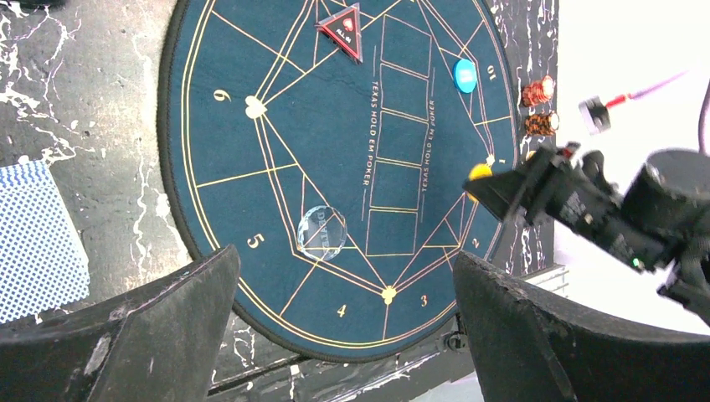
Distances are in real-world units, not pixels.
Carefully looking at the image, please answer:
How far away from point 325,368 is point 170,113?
1.109 ft

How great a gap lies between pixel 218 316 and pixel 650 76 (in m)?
0.851

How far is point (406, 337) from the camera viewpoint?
0.521m

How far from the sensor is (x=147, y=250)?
322mm

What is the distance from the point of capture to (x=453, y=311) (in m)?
0.580

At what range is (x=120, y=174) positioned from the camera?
0.306 metres

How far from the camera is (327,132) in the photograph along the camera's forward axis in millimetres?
419

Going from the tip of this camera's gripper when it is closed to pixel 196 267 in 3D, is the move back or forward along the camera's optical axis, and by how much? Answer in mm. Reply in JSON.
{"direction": "back", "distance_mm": 39}

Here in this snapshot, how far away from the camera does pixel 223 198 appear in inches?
13.95

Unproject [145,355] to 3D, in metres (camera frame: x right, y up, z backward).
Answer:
(-0.046, -0.034, -0.081)

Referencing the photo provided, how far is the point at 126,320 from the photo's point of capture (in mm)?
73

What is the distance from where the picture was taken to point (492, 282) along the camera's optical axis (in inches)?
4.14

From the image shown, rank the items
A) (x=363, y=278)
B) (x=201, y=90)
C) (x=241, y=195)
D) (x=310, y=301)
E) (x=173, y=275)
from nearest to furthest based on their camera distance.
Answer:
(x=173, y=275), (x=201, y=90), (x=241, y=195), (x=310, y=301), (x=363, y=278)

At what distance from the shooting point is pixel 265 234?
0.381 meters

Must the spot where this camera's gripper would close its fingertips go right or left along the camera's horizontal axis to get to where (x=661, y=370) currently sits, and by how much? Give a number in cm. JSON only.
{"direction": "right", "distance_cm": 4.7}

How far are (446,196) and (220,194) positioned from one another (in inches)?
13.29

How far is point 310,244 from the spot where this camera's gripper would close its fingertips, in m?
0.268

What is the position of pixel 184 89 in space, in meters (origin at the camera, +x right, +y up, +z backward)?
(-0.149, 0.105, -0.327)

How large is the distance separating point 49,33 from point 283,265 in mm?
280

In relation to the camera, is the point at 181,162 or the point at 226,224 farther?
the point at 226,224

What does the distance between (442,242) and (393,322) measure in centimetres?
14.2

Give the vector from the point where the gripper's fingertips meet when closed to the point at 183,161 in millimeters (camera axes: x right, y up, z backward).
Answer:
(-149, 58, -181)

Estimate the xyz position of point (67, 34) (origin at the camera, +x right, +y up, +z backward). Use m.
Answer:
(-0.220, 0.133, -0.280)

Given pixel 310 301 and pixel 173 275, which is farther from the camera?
pixel 310 301

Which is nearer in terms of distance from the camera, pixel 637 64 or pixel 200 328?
pixel 200 328

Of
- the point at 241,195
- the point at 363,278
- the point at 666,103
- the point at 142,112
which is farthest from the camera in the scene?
the point at 666,103
